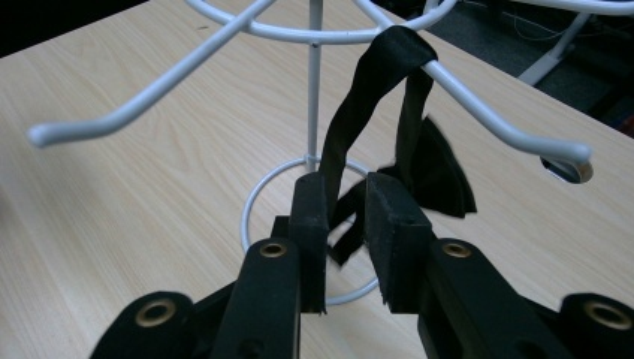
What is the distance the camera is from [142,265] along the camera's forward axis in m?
0.258

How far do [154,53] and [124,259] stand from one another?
269 millimetres

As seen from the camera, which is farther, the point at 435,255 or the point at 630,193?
the point at 630,193

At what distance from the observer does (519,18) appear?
1575mm

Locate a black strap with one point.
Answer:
[352, 112]

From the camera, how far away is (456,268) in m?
0.065

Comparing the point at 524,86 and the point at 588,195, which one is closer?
the point at 588,195

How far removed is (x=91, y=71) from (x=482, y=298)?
1.532 feet

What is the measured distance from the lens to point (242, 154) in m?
0.319

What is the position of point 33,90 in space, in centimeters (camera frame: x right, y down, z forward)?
(-32.0, -10.0, 36.6)

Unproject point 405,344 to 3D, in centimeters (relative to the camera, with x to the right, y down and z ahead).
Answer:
(6.4, 11.8, 23.1)

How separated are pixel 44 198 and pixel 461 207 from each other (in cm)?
34.5

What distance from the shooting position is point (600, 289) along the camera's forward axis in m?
0.255

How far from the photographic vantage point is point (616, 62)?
4.531 feet

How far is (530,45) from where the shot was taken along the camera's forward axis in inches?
57.90

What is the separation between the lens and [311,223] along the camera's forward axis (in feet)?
0.251

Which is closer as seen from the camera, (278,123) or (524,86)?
(278,123)

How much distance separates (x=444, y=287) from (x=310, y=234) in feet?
0.101
